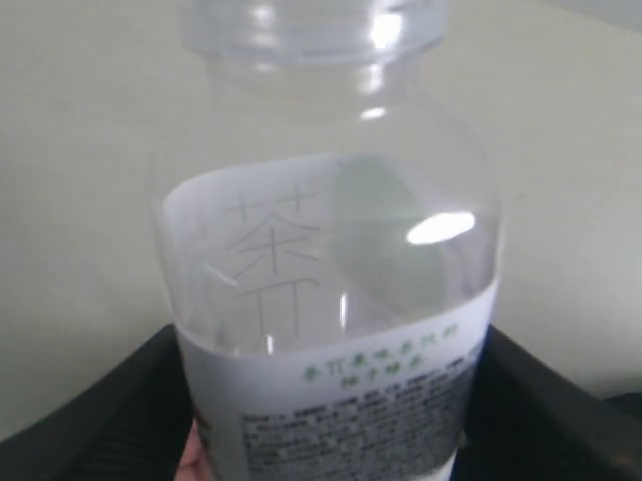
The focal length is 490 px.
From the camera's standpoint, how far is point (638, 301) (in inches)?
14.24

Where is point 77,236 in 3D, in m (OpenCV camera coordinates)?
(-0.147, 0.011, 0.304)

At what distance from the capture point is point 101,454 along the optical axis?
7.3cm

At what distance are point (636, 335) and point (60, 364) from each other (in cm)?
38.7

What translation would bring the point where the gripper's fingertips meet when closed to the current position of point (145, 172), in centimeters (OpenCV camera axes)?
(-11.1, -6.3, 19.2)

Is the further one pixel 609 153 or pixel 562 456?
pixel 609 153

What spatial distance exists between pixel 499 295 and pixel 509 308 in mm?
12

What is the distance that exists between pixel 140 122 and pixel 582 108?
1.026ft

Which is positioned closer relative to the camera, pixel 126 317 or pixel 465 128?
pixel 126 317

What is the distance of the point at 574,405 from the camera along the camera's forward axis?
7.9 centimetres

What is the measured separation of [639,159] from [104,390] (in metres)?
0.405

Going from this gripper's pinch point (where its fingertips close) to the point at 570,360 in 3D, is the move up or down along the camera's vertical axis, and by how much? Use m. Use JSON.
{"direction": "down", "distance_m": 0.065}

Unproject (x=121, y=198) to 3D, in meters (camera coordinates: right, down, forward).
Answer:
(-0.123, -0.013, 0.309)

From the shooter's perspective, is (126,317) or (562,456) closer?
(562,456)

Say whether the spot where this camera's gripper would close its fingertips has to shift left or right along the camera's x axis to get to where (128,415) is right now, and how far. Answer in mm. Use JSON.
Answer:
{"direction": "left", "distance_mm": 33}

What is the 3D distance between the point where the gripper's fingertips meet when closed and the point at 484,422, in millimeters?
38

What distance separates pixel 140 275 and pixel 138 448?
9.25 inches

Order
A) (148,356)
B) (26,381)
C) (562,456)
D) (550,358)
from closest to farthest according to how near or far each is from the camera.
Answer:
(562,456) → (148,356) → (26,381) → (550,358)

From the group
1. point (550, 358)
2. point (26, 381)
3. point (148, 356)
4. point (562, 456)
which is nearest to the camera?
point (562, 456)

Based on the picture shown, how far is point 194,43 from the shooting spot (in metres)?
0.318

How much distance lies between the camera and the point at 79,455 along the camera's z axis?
67mm

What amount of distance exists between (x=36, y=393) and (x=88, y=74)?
0.640ft

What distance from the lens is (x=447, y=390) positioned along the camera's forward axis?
0.310ft

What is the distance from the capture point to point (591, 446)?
2.65 inches

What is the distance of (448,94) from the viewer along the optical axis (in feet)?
1.157

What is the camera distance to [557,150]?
1.190 ft

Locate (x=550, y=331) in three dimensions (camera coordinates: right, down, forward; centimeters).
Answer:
(16.1, 7.8, 34.9)
